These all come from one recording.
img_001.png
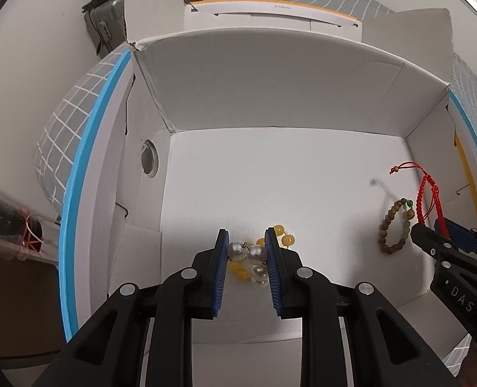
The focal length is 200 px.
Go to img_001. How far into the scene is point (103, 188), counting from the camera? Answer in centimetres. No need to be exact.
Its depth is about 9 cm.

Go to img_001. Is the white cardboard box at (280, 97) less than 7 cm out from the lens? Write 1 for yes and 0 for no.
0

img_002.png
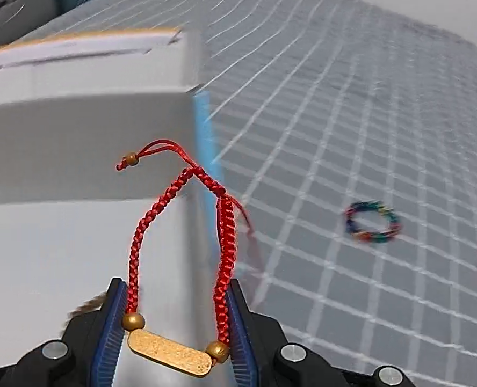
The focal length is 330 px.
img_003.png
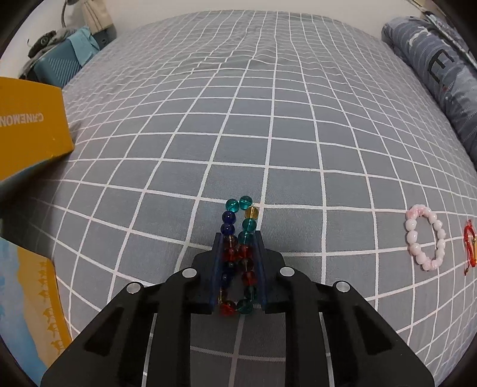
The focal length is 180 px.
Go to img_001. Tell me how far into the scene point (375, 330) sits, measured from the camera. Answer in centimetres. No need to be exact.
Point (375, 330) sits about 4 cm away.

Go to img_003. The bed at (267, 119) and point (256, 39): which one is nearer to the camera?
The bed at (267, 119) is in front.

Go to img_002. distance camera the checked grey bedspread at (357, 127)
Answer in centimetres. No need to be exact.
Maybe 48 cm.

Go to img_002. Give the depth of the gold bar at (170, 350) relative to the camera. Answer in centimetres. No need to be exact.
About 10 cm from the camera.

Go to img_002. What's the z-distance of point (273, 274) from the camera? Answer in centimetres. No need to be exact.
Roughly 28 cm.

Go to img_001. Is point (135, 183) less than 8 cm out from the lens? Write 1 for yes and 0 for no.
0

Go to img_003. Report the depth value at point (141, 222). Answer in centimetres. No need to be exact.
About 13 cm from the camera.

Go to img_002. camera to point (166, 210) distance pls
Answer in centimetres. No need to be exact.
Maybe 31 cm.

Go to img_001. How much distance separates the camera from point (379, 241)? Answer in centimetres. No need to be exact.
Approximately 17 cm.

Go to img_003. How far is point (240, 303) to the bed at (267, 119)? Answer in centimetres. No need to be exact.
I'd say 18 cm.

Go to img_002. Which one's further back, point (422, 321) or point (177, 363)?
Point (422, 321), by depth.

